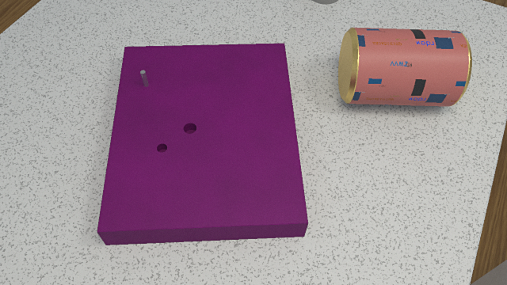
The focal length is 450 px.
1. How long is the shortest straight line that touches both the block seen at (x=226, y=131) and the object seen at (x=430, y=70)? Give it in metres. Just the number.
0.053
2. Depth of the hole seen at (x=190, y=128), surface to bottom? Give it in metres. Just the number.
0.011
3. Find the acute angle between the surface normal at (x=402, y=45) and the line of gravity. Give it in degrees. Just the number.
11
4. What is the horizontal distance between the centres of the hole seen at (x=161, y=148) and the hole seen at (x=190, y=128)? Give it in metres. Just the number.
0.032
